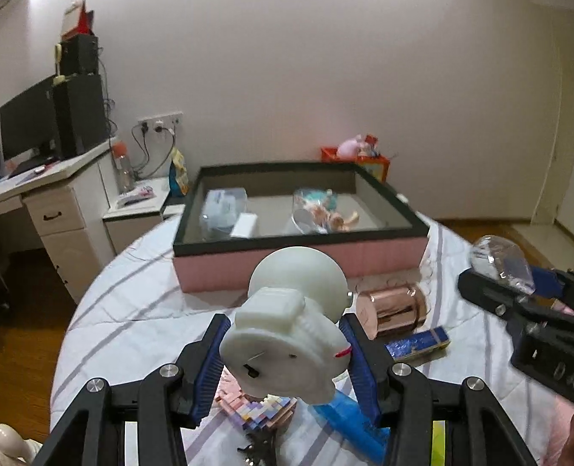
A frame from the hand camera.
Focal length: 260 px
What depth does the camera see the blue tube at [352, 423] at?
5.3 in

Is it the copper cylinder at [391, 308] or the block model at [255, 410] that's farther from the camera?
The copper cylinder

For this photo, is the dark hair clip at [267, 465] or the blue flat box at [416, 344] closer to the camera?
The dark hair clip

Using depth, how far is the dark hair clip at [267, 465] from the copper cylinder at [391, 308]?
5.9 in

